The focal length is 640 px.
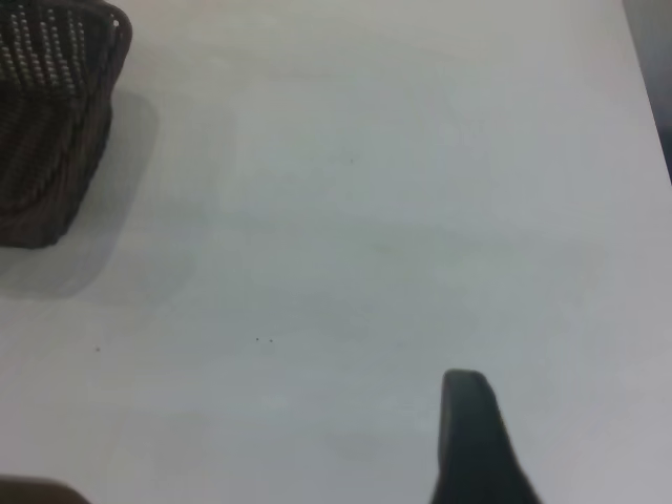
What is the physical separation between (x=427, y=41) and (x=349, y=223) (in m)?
0.227

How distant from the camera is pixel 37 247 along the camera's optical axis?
1.519 ft

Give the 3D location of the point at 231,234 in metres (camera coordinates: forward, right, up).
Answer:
(0.492, -0.076, 0.018)

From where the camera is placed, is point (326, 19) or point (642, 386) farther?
point (326, 19)

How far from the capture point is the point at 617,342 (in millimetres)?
472

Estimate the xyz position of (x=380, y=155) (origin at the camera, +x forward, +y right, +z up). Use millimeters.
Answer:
(543, 43, 86)

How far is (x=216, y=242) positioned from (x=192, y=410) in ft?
0.427

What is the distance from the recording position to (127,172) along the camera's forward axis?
513 millimetres

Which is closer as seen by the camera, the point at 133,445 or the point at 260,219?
the point at 133,445

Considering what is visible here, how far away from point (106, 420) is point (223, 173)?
0.693ft

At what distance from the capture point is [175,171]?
518 millimetres

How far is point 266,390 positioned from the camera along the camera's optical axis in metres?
0.432

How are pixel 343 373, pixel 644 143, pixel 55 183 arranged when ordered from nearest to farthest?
pixel 55 183 → pixel 343 373 → pixel 644 143

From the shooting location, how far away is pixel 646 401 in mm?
451

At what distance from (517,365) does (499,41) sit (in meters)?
0.335

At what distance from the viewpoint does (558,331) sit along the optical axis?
473mm

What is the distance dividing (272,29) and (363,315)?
306 millimetres

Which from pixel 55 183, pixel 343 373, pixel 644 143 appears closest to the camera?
pixel 55 183

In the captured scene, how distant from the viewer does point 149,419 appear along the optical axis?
0.417 m

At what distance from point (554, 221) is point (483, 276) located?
0.085 m

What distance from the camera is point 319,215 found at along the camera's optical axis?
1.664 feet

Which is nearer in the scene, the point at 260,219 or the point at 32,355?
the point at 32,355

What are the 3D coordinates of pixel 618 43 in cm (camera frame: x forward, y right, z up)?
(63.9, 28.6, 21.2)
